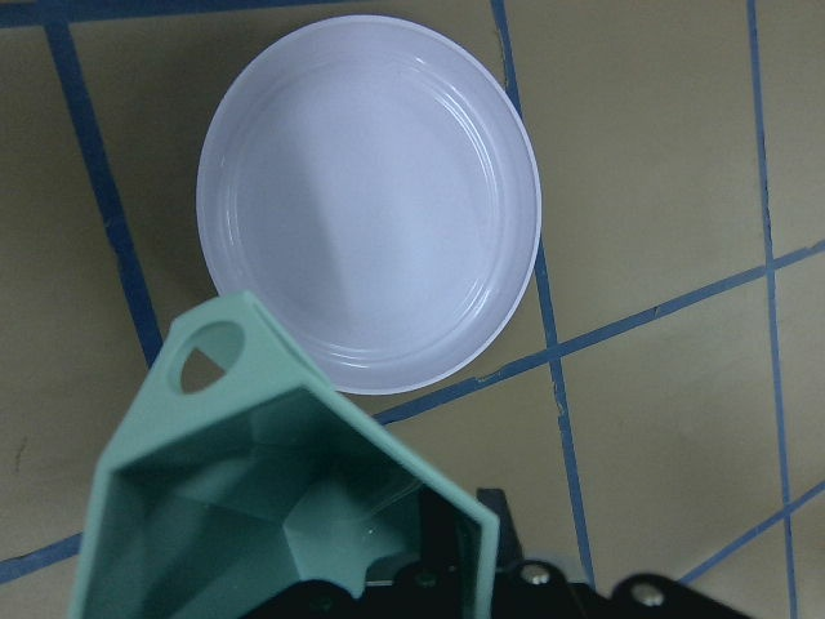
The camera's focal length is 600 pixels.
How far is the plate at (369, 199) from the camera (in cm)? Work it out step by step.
Physical size ≈ 19.9 cm
Edge pixels: (234, 81), (513, 311)
Size in the image = √((513 - 234)² + (311 - 81)²) = 362 px
Distance = focal length · physical size / size in the image = 600 · 19.9 / 362 = 33.0 cm
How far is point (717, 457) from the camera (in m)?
0.51
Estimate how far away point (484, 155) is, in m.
0.36
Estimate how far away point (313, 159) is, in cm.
31.7
